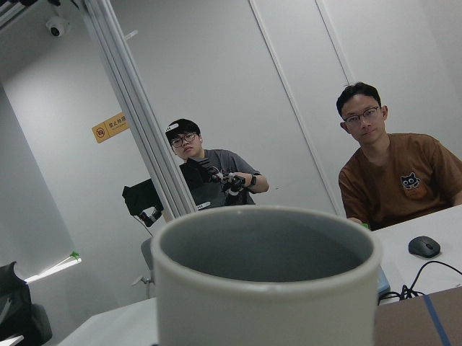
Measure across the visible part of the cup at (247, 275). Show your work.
Actual size: about 7.2 cm
Edges: (155, 275), (377, 275)
Size in the image = 377 - 155 = 222 px
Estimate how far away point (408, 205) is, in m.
1.417
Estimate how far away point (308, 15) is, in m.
2.391
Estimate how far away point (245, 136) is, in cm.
263.8
